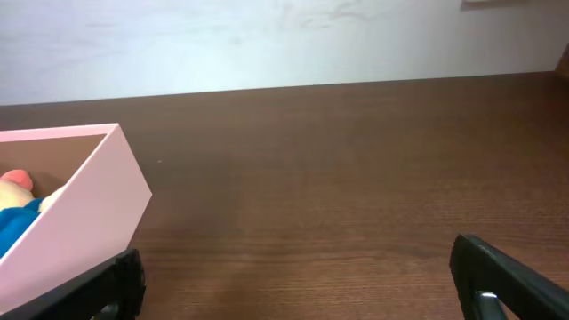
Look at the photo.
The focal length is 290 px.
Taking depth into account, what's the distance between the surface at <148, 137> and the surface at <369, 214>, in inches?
14.4 in

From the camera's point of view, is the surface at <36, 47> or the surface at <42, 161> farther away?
the surface at <36, 47>

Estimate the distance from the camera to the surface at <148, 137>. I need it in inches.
18.7 in

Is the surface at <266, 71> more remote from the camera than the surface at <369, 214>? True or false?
true

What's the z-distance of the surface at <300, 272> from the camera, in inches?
10.4 in

